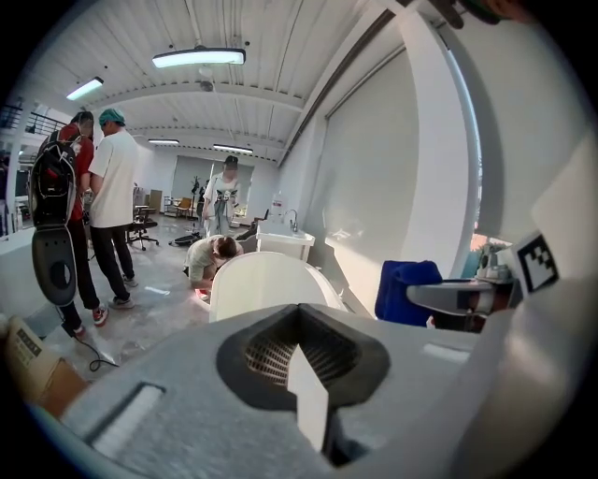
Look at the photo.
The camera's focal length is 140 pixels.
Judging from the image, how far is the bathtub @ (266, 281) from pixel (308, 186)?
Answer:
It comes to 144.4 centimetres.
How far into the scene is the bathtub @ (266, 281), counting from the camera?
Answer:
Somewhere near 92.4 centimetres.
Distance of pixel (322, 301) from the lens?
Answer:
Looks like 84.5 centimetres.
